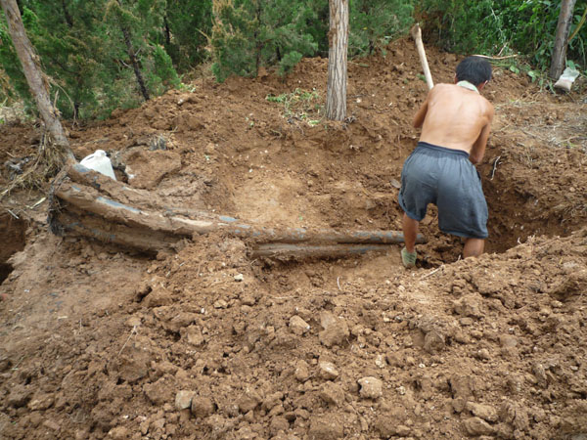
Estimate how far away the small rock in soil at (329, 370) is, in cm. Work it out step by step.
Edge pixels: (318, 370), (338, 370)
Actual size ≈ 9.1 cm
Apparent size = 338 − 318 = 20 px
Focal length ≈ 360 px
Depth = focal length × actual size / apparent size = 360 × 9.1 / 20 = 163.8 cm
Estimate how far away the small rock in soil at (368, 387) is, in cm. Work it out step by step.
Edge pixels: (358, 383), (382, 383)
Actual size ≈ 10.6 cm
Apparent size = 382 − 358 = 24 px
Depth = focal length × actual size / apparent size = 360 × 10.6 / 24 = 159.0 cm
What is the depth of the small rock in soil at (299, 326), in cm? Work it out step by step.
Edge pixels: (289, 318), (306, 333)
Actual size ≈ 11.8 cm
Apparent size = √((306 − 289)² + (333 − 318)²) = 23 px
Depth = focal length × actual size / apparent size = 360 × 11.8 / 23 = 184.7 cm
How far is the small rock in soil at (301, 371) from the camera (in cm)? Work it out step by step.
Edge pixels: (302, 359), (302, 382)
Actual size ≈ 10.6 cm
Apparent size = 382 − 359 = 23 px
Depth = focal length × actual size / apparent size = 360 × 10.6 / 23 = 165.9 cm
